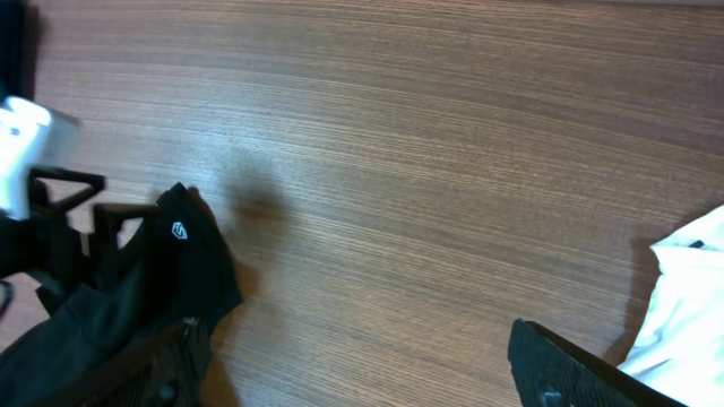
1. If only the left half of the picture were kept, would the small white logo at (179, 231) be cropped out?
no
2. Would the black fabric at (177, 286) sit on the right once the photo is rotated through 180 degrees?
yes
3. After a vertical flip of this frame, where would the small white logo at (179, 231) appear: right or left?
left
